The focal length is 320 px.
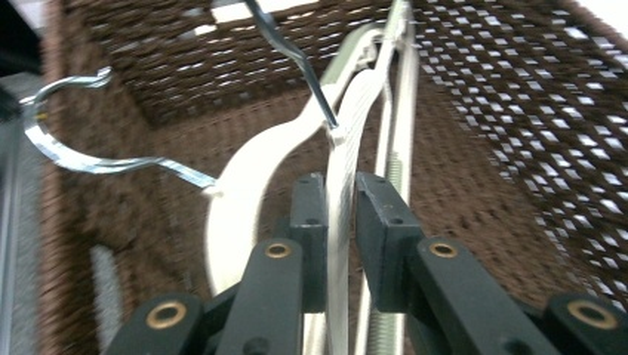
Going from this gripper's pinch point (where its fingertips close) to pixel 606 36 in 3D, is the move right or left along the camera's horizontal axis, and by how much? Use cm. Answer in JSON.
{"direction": "right", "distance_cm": 13.6}

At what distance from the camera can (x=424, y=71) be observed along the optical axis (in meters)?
0.294

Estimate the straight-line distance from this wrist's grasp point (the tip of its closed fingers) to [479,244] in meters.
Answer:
0.156

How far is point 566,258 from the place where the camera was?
216mm

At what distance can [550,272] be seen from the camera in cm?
21.2

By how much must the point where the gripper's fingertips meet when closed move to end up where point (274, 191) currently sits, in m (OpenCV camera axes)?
(-0.041, 0.004, 0.142)

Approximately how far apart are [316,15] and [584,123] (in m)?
0.197

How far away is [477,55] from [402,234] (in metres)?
0.216

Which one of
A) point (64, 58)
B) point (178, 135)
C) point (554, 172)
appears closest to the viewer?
point (64, 58)

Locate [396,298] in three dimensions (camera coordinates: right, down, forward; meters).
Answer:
(0.020, 0.030, 0.079)

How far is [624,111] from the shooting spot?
163 mm

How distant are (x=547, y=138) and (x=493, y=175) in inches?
1.87

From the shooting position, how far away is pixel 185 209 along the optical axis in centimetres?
23.2

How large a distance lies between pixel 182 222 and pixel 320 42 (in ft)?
0.607

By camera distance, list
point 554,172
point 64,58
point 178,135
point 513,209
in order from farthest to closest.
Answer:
point 178,135 → point 513,209 → point 554,172 → point 64,58

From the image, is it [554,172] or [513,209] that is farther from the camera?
[513,209]

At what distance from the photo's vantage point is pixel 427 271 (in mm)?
65

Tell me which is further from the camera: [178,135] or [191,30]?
[178,135]

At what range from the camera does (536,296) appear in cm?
20.6

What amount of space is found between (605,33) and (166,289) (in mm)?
271

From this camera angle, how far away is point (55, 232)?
116 millimetres

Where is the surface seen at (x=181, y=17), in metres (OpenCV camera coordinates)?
(-0.089, -0.108, 0.214)

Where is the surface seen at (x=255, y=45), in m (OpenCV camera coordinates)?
(-0.047, -0.105, 0.254)

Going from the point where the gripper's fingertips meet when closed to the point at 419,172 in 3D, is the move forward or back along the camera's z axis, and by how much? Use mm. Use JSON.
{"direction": "forward", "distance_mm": 134}

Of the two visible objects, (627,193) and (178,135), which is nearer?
(627,193)

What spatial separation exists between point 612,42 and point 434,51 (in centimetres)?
13.7

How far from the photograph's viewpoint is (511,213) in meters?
0.232
